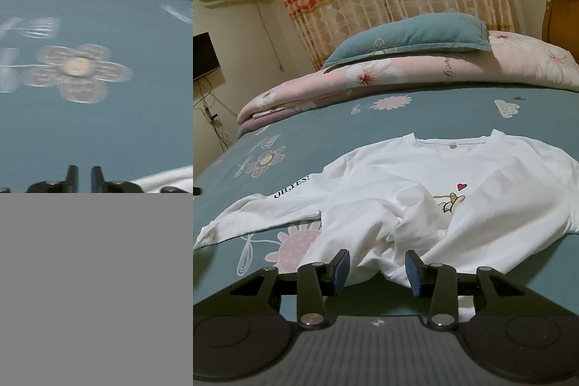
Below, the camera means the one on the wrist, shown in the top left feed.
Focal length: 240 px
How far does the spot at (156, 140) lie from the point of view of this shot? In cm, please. 31.0 centimetres.
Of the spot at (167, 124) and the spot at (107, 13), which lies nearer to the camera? The spot at (167, 124).
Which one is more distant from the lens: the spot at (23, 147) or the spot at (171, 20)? The spot at (171, 20).
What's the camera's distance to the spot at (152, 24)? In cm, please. 56.4 centimetres.
